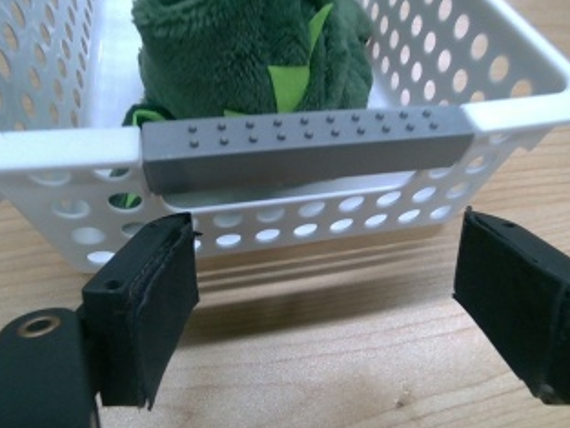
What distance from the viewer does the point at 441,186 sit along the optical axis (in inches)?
5.48

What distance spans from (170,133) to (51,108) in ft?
0.288

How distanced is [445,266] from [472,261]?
2.90 inches

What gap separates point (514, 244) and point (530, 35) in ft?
0.288

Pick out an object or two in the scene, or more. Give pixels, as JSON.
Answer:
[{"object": "basket", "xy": [529, 97]}]

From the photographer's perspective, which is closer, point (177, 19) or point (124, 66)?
point (177, 19)

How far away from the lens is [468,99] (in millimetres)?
156

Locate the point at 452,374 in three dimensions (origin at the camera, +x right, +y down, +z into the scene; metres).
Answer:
(0.059, 0.056, 0.137)

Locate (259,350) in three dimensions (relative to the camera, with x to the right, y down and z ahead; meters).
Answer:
(-0.009, 0.047, 0.136)

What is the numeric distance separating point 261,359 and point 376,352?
4.1 centimetres

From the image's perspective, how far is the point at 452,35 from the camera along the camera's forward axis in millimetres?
161

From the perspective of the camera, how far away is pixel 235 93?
0.387 feet

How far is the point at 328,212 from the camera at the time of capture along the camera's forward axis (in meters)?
0.138

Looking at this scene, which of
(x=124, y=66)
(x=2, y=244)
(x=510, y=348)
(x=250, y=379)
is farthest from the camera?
(x=124, y=66)

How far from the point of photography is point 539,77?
0.125m

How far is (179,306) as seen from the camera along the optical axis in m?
0.085

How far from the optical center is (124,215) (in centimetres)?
9.7

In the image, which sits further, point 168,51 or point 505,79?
point 505,79
